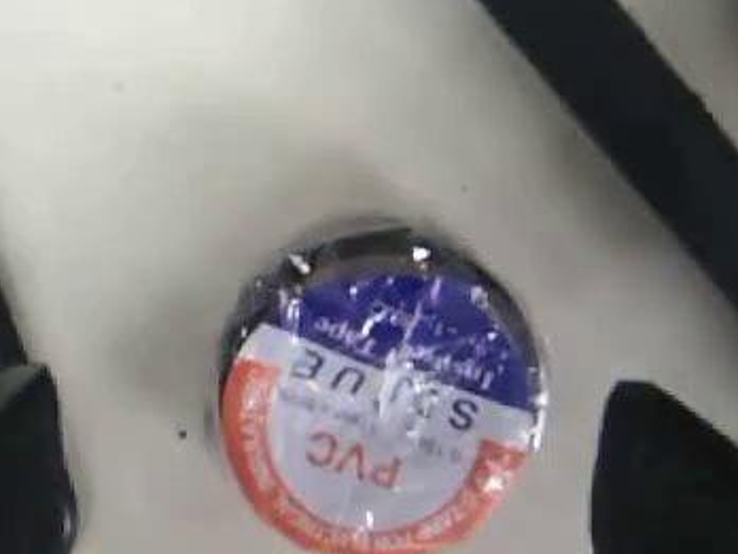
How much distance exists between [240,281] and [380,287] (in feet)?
0.097

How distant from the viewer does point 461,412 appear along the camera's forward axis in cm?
17.0

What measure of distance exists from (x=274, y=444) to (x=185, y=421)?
0.080ft

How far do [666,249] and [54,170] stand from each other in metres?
0.105

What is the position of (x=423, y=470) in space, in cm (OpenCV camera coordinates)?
(0.5, 1.7, 9.5)

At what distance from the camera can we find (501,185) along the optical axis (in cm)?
17.8

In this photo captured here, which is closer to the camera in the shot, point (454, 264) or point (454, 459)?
point (454, 459)

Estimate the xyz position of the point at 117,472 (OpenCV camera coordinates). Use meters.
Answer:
(-0.044, 0.034, 0.185)

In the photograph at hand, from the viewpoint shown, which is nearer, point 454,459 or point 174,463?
point 454,459

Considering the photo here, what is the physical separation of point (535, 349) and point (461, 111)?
4.1 centimetres

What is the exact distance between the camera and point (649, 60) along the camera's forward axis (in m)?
0.163

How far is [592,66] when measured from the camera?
0.532 feet

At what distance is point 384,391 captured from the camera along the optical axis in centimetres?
16.7

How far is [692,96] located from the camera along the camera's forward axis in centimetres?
16.6

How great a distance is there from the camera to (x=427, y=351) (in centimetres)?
16.6

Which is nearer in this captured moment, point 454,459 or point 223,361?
point 454,459

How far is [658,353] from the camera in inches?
7.30

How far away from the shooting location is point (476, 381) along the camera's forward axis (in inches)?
6.62

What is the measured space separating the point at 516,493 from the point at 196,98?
0.088 meters

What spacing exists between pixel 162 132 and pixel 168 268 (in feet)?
0.077

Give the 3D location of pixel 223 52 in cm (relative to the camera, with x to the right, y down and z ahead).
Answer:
(-2.4, -3.7, 17.1)
